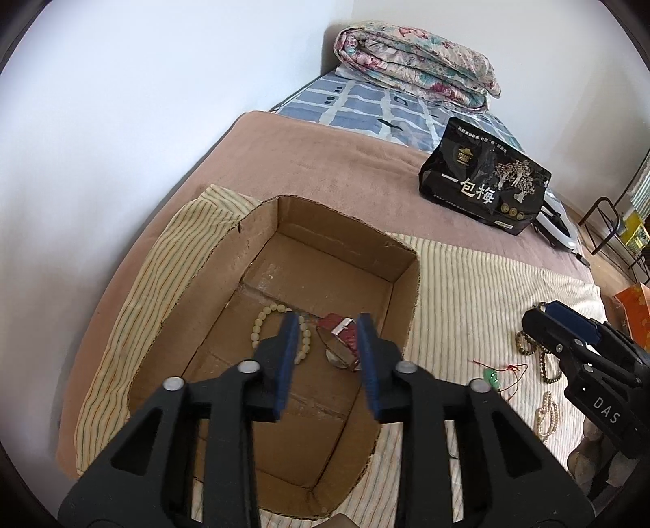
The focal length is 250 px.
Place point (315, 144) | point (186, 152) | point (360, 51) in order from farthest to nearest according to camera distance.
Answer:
point (360, 51) > point (315, 144) > point (186, 152)

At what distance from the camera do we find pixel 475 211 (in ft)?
1.253

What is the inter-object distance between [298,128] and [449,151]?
30.2 centimetres

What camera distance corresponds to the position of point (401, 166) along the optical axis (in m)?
0.449

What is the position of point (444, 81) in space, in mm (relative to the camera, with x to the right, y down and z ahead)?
(511, -757, 799)

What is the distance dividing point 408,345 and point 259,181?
0.306 m

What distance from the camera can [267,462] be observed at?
0.519 ft

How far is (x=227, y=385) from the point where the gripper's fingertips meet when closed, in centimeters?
7.2

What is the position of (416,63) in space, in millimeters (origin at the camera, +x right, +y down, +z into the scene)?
(370, -792, 756)

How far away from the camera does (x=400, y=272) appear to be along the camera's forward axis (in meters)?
0.262

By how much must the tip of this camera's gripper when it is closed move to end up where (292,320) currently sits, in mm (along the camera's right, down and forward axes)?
(-14, -7, -26)

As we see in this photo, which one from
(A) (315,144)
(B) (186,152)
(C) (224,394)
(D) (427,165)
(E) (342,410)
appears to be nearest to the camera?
(C) (224,394)

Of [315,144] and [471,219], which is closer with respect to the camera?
[471,219]

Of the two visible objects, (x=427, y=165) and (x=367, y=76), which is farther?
(x=367, y=76)

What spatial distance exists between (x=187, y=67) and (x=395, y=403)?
1.429 ft

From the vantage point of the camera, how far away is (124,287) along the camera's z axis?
0.741 feet

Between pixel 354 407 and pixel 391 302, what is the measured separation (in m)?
0.116

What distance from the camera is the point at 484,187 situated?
0.353 meters

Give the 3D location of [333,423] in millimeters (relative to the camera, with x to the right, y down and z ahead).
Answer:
(7, 149, 187)

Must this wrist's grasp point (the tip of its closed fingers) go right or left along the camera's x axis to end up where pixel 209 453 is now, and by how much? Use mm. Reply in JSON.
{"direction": "left", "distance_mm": 27}

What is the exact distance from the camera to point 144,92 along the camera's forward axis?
20.0 cm

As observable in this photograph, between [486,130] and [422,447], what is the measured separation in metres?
1.198

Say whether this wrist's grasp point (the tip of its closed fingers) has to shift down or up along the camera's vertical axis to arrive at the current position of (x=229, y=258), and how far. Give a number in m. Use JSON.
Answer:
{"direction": "up", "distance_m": 0.032}

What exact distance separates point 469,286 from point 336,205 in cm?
21.9

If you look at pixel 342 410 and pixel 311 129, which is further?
pixel 311 129

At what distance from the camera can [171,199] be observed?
315 mm

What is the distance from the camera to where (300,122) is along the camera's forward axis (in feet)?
1.595
